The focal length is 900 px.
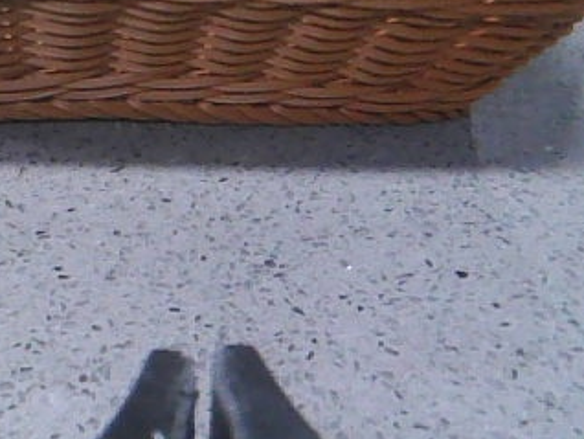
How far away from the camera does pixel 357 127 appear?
0.270 m

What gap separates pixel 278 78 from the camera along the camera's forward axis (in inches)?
9.48

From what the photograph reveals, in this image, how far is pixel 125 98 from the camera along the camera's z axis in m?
0.241

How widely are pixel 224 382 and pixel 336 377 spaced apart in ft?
0.289

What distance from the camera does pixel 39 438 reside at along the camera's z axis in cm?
16.3

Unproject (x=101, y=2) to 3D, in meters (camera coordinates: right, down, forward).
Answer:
(-0.044, -0.050, 0.206)

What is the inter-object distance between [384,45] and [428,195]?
42 millimetres

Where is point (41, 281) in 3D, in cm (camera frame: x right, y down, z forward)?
(-5.6, 1.4, 19.7)

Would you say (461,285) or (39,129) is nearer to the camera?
(461,285)

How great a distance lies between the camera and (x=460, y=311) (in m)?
0.208

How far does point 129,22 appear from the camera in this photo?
0.214 meters

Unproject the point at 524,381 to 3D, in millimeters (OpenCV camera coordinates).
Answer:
(47, 33, 193)

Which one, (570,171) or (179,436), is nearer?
(179,436)

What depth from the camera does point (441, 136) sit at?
27.1 centimetres

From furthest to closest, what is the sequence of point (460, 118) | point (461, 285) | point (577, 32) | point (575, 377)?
point (577, 32) → point (460, 118) → point (461, 285) → point (575, 377)

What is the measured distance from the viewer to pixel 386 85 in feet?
0.815

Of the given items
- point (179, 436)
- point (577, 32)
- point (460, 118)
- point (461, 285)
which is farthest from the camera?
point (577, 32)

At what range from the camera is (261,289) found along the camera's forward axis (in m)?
0.205

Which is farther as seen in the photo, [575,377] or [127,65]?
[127,65]

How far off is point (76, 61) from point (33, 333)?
0.248 ft

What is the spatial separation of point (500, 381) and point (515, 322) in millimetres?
20

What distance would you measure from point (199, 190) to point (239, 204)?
0.039 feet

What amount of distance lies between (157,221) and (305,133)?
0.063m
